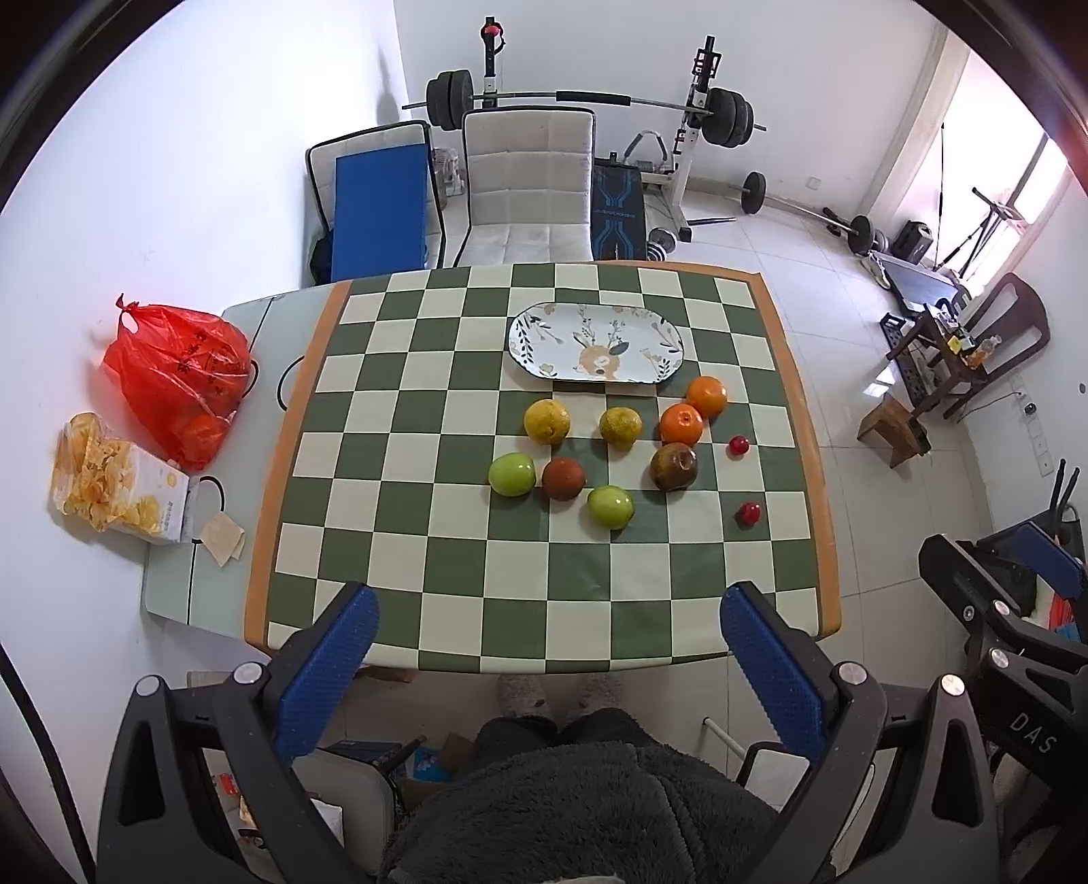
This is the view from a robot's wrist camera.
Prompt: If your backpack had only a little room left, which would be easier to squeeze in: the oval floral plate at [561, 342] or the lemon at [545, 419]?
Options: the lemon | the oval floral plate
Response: the lemon

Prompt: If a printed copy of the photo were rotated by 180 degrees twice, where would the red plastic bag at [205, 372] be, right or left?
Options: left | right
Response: left

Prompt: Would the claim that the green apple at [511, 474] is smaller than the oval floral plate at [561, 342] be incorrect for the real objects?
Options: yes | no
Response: no

